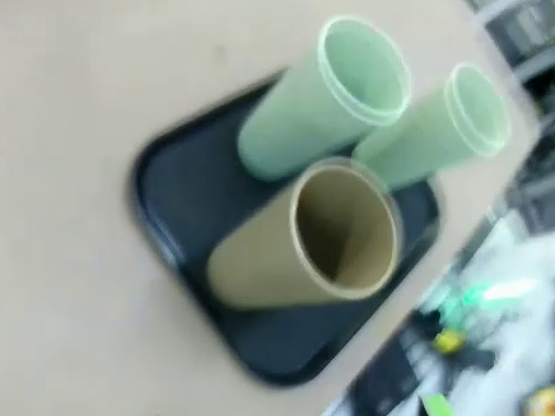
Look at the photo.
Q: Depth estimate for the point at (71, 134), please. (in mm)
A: 371 mm.
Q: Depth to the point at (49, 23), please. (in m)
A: 0.38 m.
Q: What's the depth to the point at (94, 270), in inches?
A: 14 in.
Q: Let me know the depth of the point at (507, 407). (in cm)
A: 80 cm.
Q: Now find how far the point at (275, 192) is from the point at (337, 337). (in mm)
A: 156 mm.
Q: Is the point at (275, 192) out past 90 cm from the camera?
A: No.
